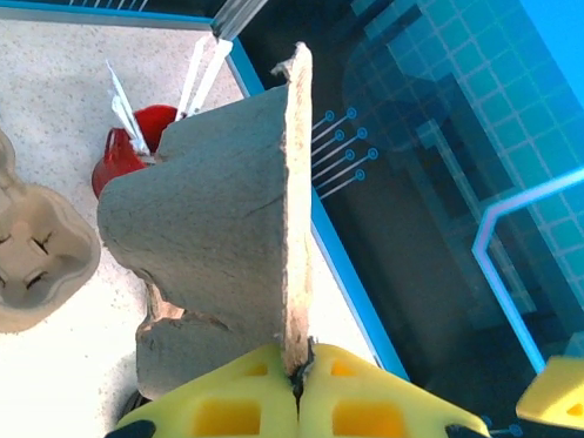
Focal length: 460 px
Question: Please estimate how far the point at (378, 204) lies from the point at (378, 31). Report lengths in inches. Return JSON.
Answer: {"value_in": 10.4}

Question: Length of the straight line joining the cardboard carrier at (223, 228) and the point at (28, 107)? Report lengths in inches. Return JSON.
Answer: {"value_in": 20.8}

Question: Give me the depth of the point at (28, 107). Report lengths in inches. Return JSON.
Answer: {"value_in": 20.6}

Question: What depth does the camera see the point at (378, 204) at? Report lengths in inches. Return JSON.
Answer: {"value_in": 29.0}

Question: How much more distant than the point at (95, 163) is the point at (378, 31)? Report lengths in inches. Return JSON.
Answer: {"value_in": 4.3}

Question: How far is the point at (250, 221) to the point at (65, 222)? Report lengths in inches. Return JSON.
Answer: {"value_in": 14.4}

